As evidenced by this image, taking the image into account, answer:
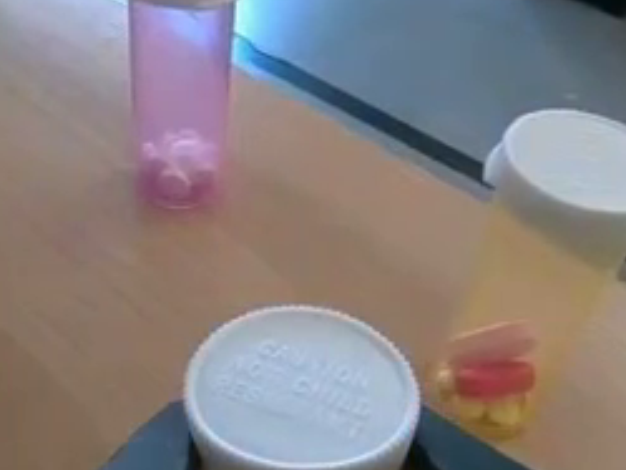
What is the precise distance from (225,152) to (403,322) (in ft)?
0.204

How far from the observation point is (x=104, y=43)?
259mm

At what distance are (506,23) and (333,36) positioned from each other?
0.518 metres

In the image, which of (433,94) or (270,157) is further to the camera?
(433,94)

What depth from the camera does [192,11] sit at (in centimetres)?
16.8

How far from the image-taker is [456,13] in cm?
242.1

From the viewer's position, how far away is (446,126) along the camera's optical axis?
1990 millimetres

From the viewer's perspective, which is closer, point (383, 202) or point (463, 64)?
point (383, 202)

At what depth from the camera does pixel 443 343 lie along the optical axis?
182mm

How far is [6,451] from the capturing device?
14.7 cm

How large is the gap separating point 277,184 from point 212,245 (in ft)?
0.096

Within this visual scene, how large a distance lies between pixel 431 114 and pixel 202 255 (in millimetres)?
1881

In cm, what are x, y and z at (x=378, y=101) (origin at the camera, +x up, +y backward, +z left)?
(32.0, -203.3, -15.2)

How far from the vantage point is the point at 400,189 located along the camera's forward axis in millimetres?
222

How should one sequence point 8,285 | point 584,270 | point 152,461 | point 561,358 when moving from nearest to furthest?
1. point 152,461
2. point 584,270
3. point 561,358
4. point 8,285

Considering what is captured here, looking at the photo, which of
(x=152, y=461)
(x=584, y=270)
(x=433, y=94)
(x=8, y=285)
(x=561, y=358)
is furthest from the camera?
(x=433, y=94)

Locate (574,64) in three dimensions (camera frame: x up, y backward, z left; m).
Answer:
(0.450, -2.284, -0.687)

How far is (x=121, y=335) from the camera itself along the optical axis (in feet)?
0.563

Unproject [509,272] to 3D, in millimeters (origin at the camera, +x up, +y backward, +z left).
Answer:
(-7, -143, -33)

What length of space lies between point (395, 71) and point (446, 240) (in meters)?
1.996

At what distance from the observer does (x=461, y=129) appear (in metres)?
1.998

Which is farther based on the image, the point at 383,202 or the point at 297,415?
the point at 383,202

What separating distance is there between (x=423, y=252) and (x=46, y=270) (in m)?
0.091
